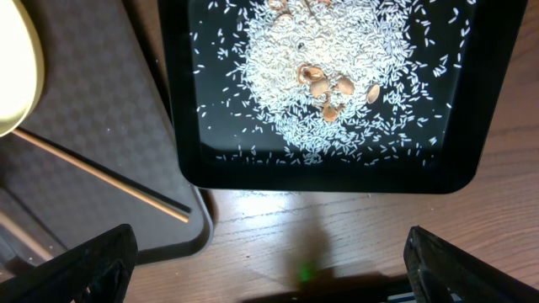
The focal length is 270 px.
In the camera picture, the vertical way to aim at the pale yellow plate near (21, 53) is up.
Aligning the TCP with the pale yellow plate near (21, 53) requires a shift to the left.
